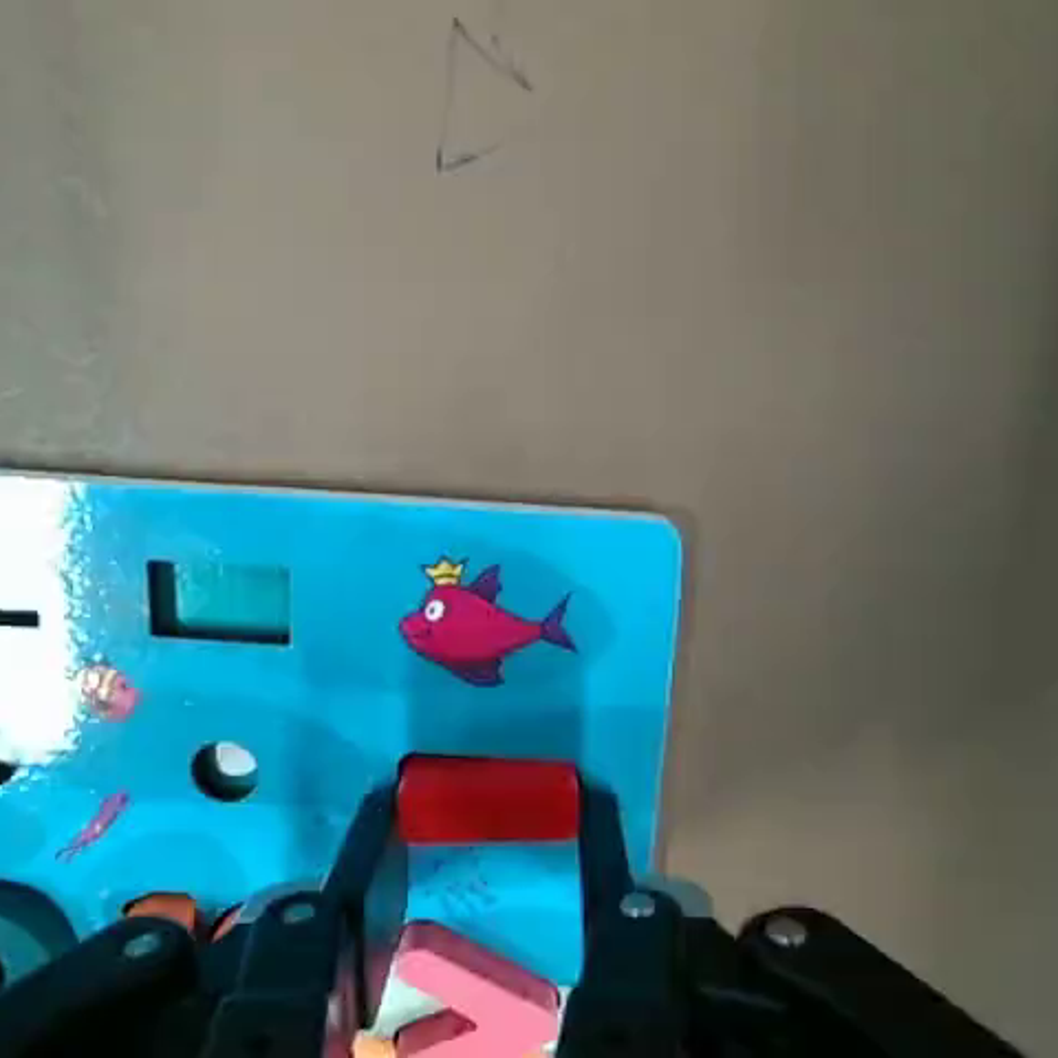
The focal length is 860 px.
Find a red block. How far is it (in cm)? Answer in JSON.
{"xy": [455, 799], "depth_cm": 14.8}
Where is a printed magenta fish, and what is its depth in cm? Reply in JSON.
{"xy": [459, 629], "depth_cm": 15.1}
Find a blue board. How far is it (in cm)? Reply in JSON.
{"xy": [95, 699], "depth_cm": 15.5}
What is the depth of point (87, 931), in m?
0.17
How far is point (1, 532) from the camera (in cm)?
14.8
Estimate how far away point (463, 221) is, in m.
0.14
